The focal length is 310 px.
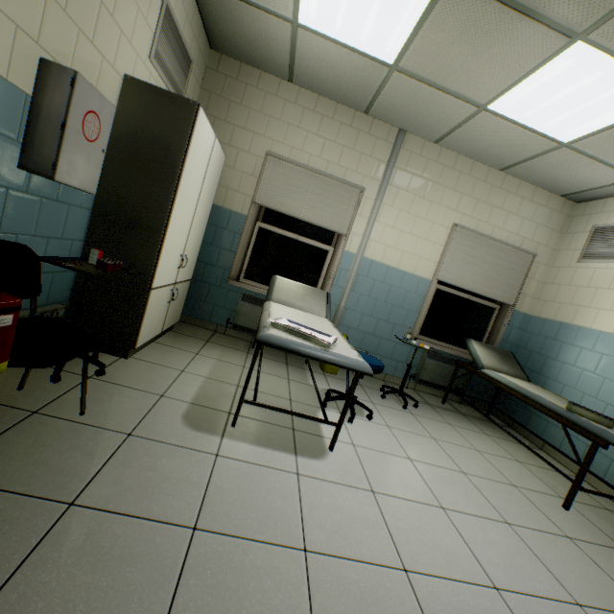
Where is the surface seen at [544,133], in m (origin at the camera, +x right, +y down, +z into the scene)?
(2.48, -1.81, 3.20)

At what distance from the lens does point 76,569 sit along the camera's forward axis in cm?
103

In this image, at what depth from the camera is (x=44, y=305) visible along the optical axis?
223 cm

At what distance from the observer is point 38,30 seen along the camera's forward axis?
5.12 feet

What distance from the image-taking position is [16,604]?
90 cm

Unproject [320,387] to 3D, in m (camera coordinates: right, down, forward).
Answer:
(0.16, 0.90, 3.44)

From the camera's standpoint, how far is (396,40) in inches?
104

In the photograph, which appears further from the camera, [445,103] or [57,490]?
[445,103]

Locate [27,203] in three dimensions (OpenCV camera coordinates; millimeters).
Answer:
(-1654, -610, 1815)

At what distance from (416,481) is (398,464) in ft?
0.56

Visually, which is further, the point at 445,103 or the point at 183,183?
the point at 445,103

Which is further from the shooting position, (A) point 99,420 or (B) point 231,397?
(B) point 231,397

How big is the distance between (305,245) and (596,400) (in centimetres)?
384

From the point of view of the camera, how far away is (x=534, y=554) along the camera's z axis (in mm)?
1867

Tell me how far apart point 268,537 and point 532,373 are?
172 inches

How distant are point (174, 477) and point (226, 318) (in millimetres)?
2762

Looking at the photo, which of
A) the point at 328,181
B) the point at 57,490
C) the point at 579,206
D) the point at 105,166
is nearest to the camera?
the point at 57,490

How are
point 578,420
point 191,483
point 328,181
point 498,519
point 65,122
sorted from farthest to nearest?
point 328,181
point 578,420
point 498,519
point 65,122
point 191,483

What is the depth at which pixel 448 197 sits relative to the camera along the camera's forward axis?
422cm

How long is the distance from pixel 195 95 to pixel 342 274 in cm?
281

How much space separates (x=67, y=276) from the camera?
2.38 m

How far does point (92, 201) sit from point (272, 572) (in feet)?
8.84

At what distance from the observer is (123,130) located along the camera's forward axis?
231cm
